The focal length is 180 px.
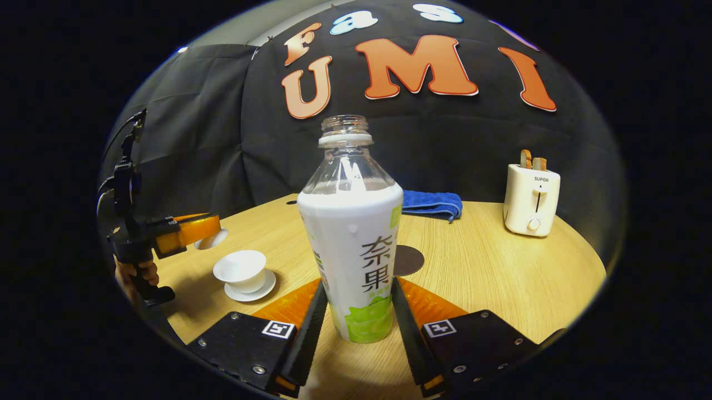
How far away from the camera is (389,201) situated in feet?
0.277

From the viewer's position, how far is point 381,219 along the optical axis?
8.5 cm

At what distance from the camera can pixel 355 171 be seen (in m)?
0.088

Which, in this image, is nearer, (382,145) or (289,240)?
(289,240)

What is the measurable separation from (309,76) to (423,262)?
79.5 centimetres

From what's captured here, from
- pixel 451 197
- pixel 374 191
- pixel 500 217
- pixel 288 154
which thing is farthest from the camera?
pixel 288 154

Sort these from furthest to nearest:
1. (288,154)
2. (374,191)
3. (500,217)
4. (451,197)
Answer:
(288,154) > (451,197) > (500,217) > (374,191)

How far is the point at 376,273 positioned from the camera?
9.7cm

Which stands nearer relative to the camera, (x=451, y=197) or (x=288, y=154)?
(x=451, y=197)

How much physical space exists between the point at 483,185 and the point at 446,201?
15.8cm

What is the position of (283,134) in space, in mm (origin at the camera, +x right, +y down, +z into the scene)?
(-325, -351, 677)

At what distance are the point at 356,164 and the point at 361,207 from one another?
0.091ft

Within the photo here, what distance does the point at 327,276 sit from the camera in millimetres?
101

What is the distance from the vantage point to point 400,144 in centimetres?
49.4

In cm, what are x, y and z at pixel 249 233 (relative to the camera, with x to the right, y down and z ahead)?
(-30.0, 8.9, 42.4)

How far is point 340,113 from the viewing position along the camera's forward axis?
53.2cm

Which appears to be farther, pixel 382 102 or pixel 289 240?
pixel 382 102

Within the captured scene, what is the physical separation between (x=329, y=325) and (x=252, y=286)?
0.393 feet

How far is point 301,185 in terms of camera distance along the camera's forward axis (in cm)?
75.3

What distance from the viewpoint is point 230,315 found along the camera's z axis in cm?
6.1

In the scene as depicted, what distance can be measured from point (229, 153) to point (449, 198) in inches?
40.70

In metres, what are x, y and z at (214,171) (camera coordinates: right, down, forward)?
(-0.772, -0.204, 0.714)

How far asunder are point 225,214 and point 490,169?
121.0 centimetres
